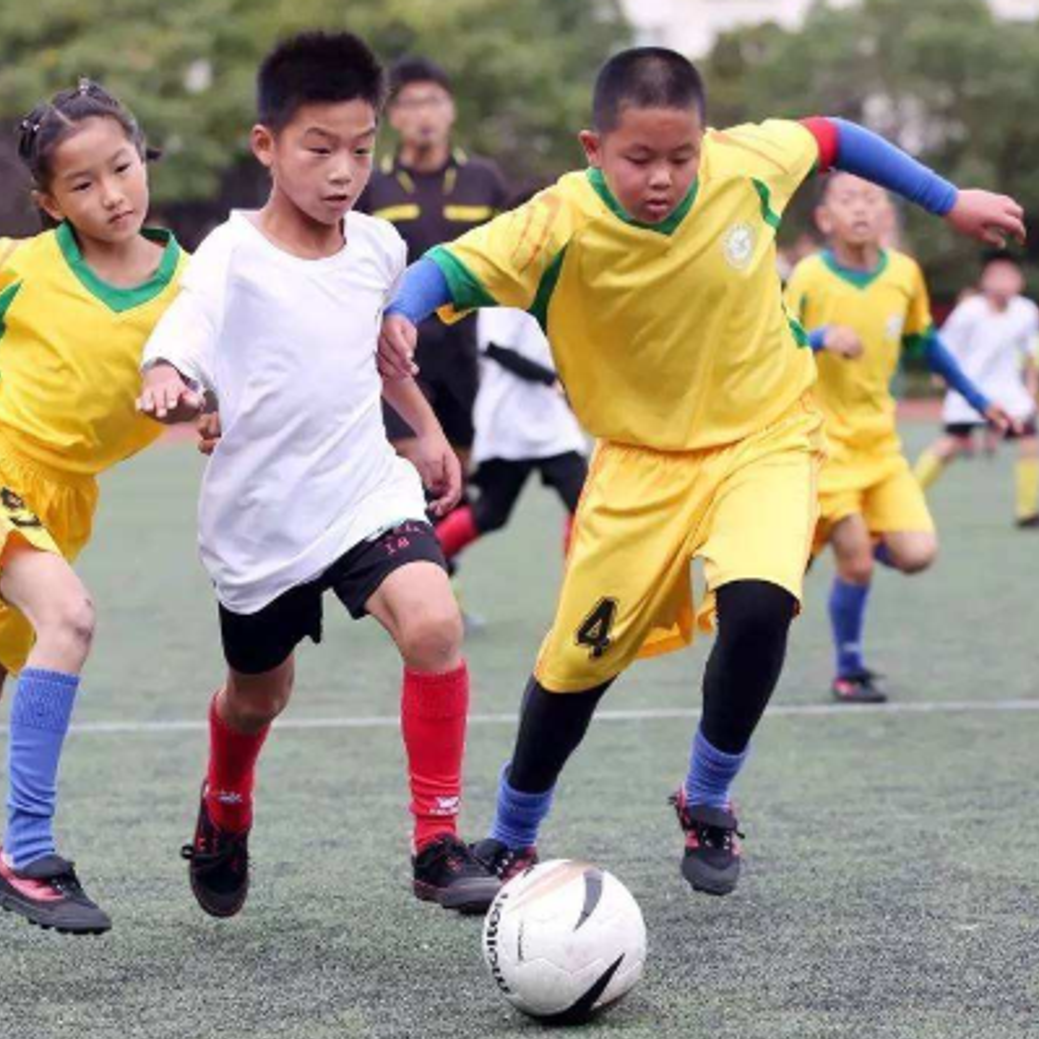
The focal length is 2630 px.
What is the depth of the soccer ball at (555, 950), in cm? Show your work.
Edge pixels: (481, 940), (648, 940)
Actual size ≈ 28.2 cm
Size in the image = 648 − 481 = 167 px
Distance = focal length × actual size ÷ size in the image = 2630 × 28.2 ÷ 167 = 444.1 cm
